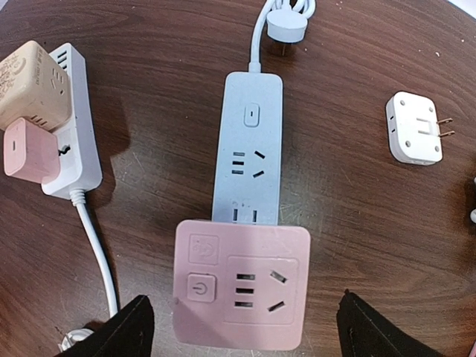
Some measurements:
Q: If a scanner moves across this frame left to right, which of the adapter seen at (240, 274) or the beige cube seen at (35, 92) gets scanned earlier?
A: the beige cube
Q: If the image gets a direction arrow showing which way the beige cube seen at (35, 92) must move to reach the gripper, does it point left or right?
A: right
Q: If you index the photo as a matrix with rows counted from the top, does the adapter sit in a later row than the beige cube seen at (35, 92)?
A: yes
